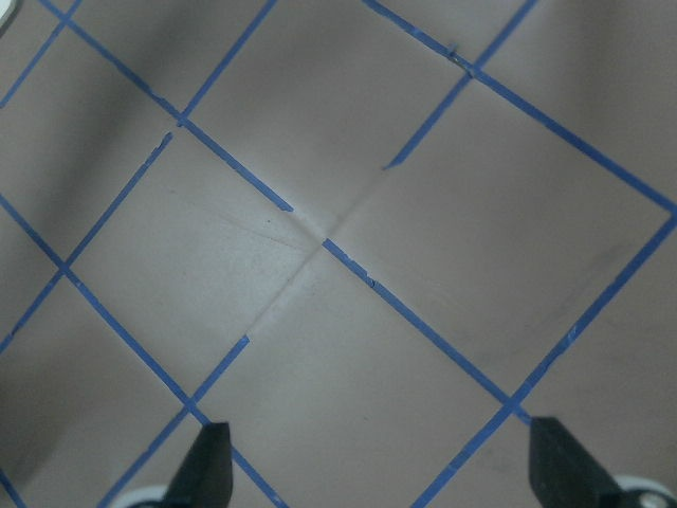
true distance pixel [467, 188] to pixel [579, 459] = 41.1 cm
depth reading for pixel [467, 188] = 50.7 cm
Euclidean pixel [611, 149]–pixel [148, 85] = 53.3 cm
